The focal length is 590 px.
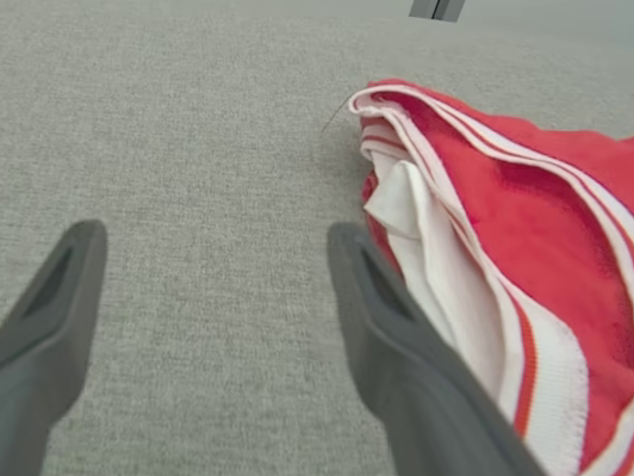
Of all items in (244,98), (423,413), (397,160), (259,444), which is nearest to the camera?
(423,413)

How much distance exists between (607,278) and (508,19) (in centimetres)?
64.4

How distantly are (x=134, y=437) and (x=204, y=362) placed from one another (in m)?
0.029

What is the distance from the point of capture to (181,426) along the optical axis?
15.6 cm

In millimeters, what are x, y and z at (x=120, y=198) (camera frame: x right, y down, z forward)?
(-72, -14, 207)

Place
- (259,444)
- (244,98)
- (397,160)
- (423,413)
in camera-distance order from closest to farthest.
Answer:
1. (423,413)
2. (259,444)
3. (397,160)
4. (244,98)

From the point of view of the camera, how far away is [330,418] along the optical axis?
168 mm

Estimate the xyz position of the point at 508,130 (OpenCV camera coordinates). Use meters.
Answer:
(0.070, -0.040, 0.227)

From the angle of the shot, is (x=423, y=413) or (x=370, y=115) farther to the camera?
(x=370, y=115)

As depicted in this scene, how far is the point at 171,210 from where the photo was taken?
0.208 metres

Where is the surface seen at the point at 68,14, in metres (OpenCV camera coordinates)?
(-0.142, -0.129, 0.314)

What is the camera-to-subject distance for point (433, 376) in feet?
0.249

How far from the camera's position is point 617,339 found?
17.5cm

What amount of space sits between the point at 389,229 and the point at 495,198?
0.036 meters

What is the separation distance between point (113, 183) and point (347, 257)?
5.65 inches

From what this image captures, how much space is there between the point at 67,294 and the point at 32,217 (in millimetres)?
127

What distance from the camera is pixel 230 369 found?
170 millimetres

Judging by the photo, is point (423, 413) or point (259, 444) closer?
point (423, 413)

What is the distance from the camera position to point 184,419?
157mm

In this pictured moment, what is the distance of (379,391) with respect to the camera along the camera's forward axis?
83 mm

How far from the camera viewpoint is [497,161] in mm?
211

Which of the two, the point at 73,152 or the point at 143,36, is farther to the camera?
the point at 143,36
